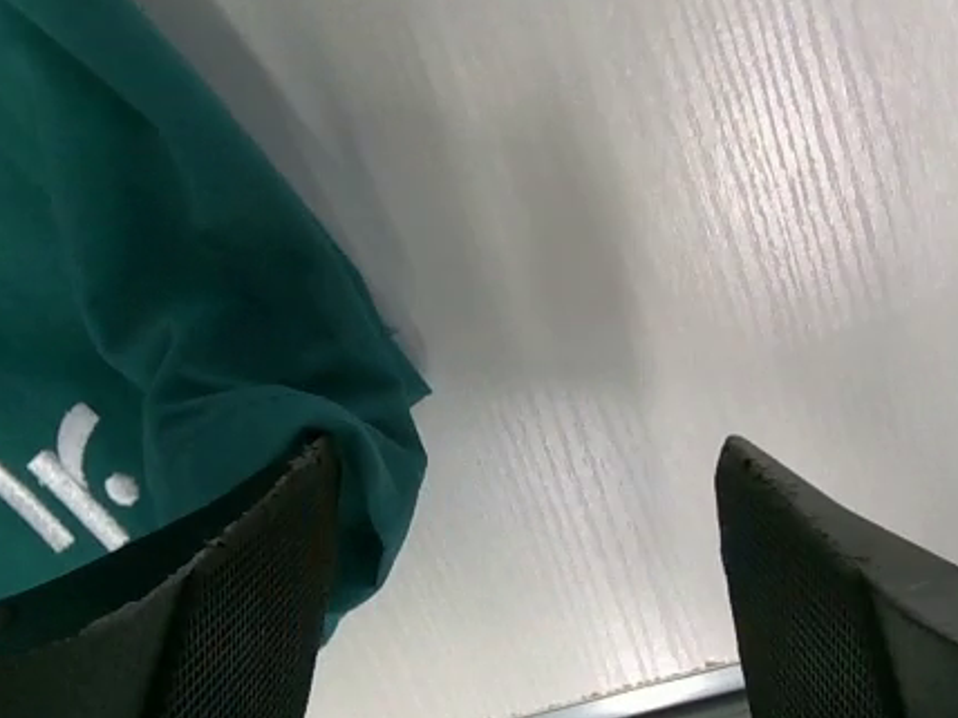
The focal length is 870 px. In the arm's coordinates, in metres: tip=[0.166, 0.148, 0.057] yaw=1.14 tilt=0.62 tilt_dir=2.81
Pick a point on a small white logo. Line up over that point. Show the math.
Small white logo: at (52, 486)
Spot straight below the gripper: (535, 401)
Error right in the picture ≈ -0.109 m
Error up in the picture ≈ -0.015 m
Picture right, in the arm's axes = (cos(yaw), sin(yaw)) = (cos(1.14), sin(1.14)) = (0.418, 0.909)
Picture up, in the arm's axes = (-sin(yaw), cos(yaw)) = (-0.909, 0.418)
Move = error right × picture right + error up × picture up = -0.109 × (0.418, 0.909) + (-0.015) × (-0.909, 0.418) = (-0.032, -0.105) m
Goal = tip + move = (0.166, 0.148) + (-0.032, -0.105) = (0.134, 0.043) m
Distance to move = √((-0.032)² + (-0.105)²) = 0.110 m
Lined up to begin with (within 0.02 m)? 0.110 ≥ 0.02, so no
